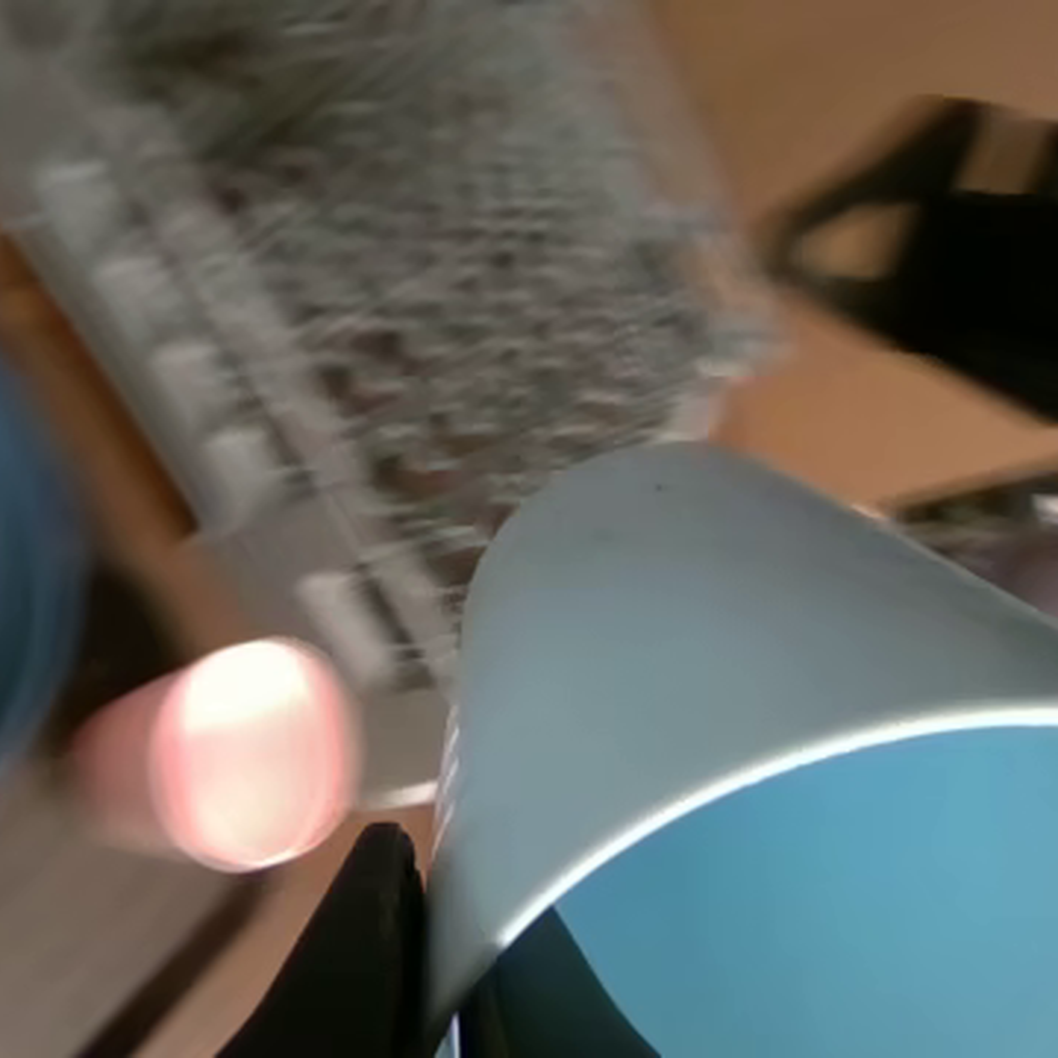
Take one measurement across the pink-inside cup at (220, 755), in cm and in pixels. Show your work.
Actual size ≈ 7.3 cm
Edge pixels: (181, 671), (272, 863)
Size in pixels = √((272 − 181)² + (863 − 671)²) = 212 px
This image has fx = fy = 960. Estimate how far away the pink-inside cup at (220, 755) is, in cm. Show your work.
Depth = focal length × actual size / size in pixels = 960 × 7.3 / 212 = 33.1 cm
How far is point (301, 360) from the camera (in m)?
0.495
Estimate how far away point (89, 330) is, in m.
0.398
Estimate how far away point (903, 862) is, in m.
0.124
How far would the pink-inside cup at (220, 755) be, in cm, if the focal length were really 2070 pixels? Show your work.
Depth = focal length × actual size / size in pixels = 2070 × 7.3 / 212 = 71.3 cm
